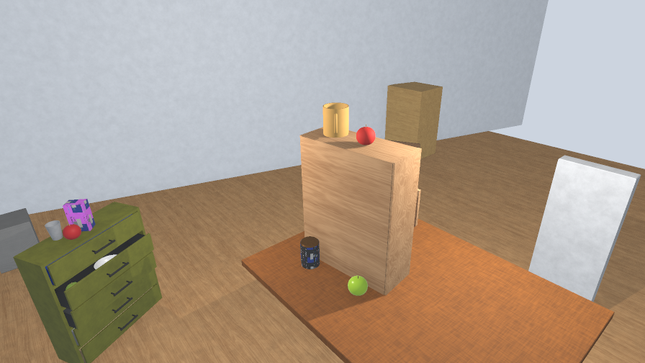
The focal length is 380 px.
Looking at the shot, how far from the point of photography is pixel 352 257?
1.41 meters

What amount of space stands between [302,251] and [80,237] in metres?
1.29

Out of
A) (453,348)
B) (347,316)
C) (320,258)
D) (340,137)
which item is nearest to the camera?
(453,348)

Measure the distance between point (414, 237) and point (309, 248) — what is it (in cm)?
51.0

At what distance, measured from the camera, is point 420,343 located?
46.24 inches

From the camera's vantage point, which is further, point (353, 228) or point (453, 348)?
point (353, 228)

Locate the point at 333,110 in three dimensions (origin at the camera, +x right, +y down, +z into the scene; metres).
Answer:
(0.038, -0.243, 1.318)

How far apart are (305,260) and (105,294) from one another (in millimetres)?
1297

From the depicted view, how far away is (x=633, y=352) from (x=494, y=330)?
154.9cm

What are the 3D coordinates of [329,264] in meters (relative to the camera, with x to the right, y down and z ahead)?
(0.027, 0.330, 1.524)

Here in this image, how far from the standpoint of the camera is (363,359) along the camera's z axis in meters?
1.13

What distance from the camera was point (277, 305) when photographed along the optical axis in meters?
2.49

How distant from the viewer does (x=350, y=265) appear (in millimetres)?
1435

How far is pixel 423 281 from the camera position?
142.8 cm

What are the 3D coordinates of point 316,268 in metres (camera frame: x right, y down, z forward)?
(-0.024, 0.340, 1.508)

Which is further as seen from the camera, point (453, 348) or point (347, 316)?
point (347, 316)

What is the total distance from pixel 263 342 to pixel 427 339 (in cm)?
131.2

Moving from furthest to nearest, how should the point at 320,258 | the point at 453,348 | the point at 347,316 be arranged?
the point at 320,258
the point at 347,316
the point at 453,348

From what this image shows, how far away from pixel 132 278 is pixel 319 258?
131.8 centimetres

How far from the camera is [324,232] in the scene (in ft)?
4.85

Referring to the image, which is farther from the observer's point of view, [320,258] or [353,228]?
[320,258]

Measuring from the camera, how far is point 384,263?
1312 millimetres

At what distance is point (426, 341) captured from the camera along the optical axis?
1179 millimetres
